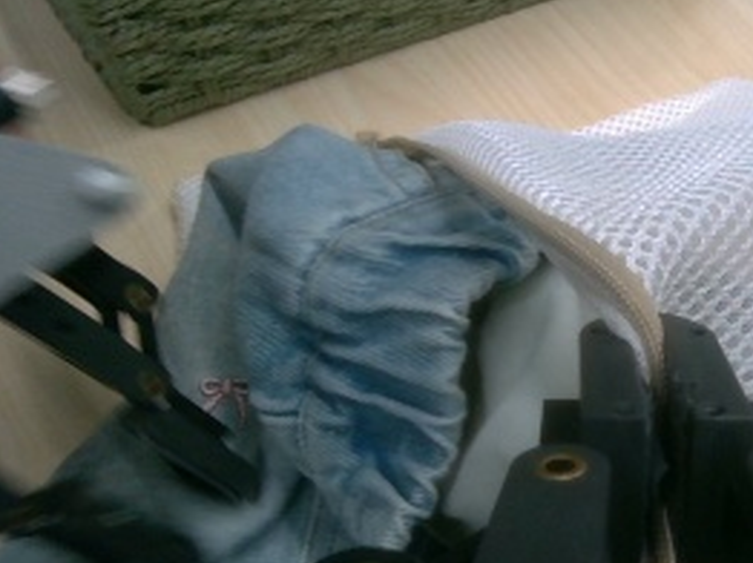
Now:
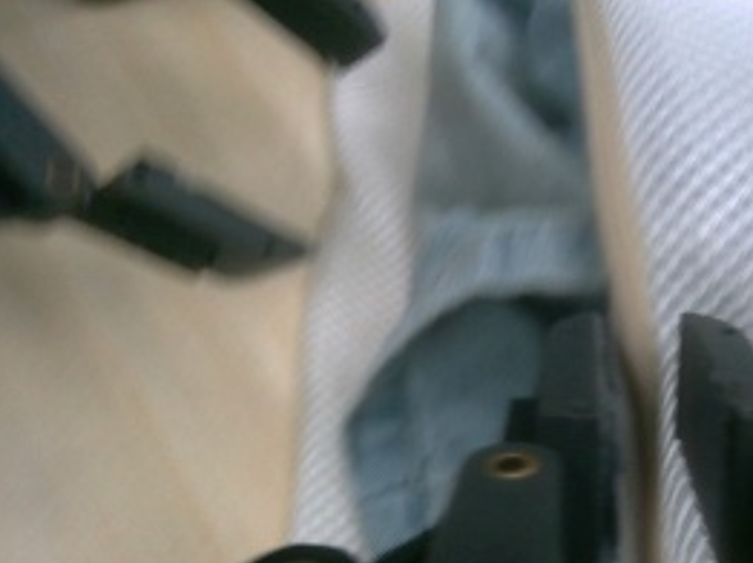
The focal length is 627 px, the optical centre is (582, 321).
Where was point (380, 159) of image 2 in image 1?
hidden
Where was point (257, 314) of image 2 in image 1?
hidden
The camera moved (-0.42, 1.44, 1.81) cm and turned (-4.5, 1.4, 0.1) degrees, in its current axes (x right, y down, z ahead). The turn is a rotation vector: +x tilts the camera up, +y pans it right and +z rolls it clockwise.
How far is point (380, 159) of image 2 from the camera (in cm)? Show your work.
Match in image 1: hidden, so can't triangulate
Depth ≈ 22.4 cm
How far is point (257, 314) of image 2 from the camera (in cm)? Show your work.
Match in image 1: hidden, so can't triangulate
Depth ≈ 19.3 cm
